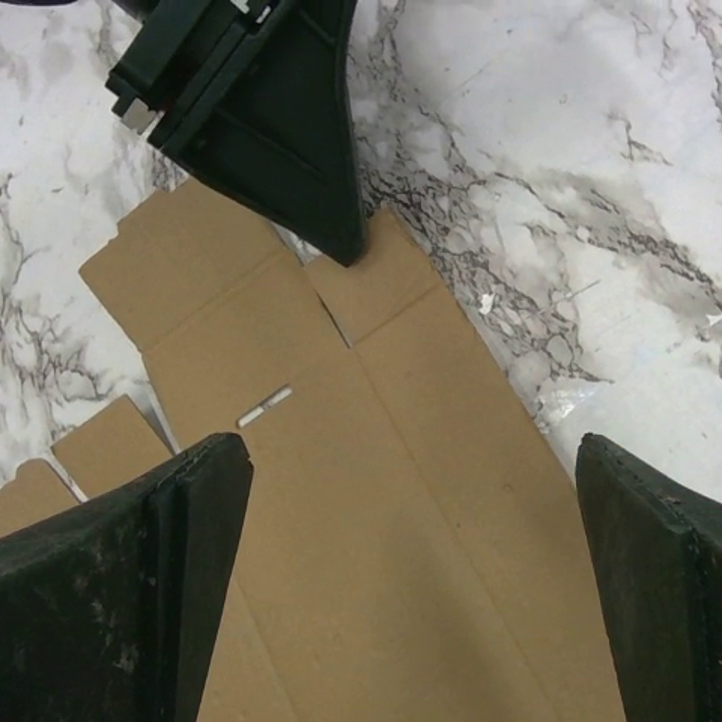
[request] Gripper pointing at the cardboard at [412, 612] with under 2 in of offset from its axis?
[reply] no
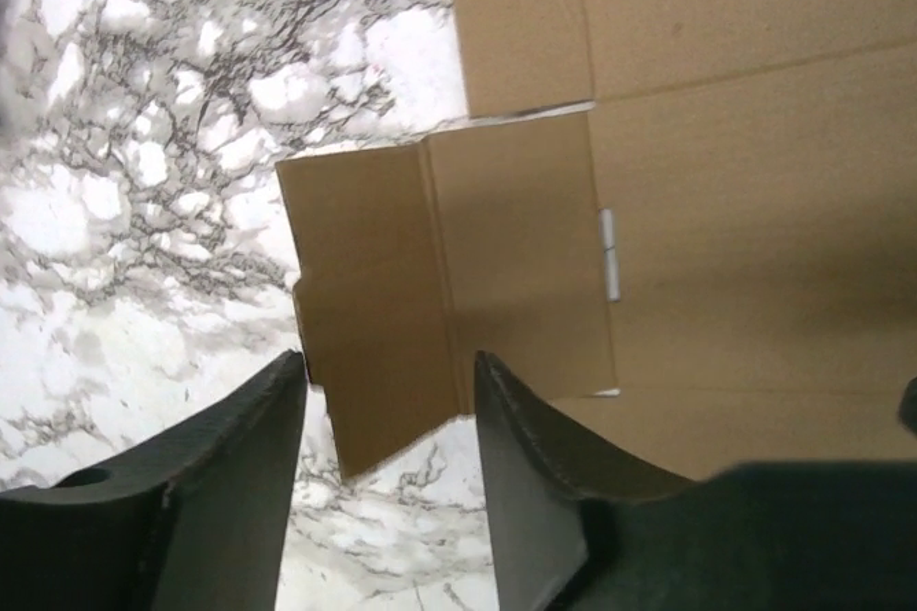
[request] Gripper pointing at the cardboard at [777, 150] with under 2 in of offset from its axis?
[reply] no
